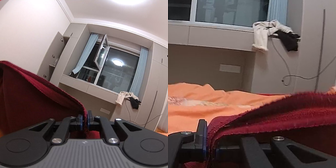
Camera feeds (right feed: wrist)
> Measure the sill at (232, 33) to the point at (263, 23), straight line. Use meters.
approx 0.41 metres
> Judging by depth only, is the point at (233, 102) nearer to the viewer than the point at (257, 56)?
Yes
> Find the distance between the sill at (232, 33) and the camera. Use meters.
The camera is 1.85 metres from the sill at (232, 33).
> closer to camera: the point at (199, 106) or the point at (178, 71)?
The nearer one is the point at (199, 106).
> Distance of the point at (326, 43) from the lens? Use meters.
Around 2.08 metres.
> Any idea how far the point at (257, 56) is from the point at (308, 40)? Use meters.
Around 0.60 metres.
